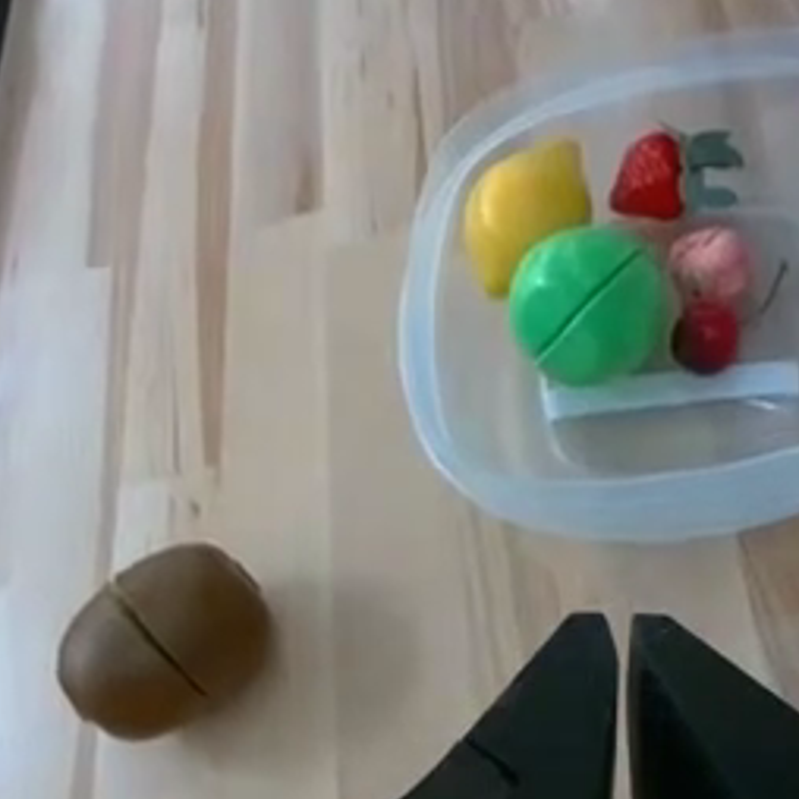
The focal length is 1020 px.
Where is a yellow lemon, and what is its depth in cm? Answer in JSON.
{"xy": [520, 212], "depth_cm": 34.3}
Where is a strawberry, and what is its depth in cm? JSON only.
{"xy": [649, 174], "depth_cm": 34.1}
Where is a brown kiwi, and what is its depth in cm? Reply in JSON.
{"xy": [162, 636], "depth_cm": 29.9}
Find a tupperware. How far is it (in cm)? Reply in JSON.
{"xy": [693, 275], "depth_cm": 32.1}
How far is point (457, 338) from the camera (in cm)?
34.4
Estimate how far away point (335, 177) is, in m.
0.417
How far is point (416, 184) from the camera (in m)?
0.403
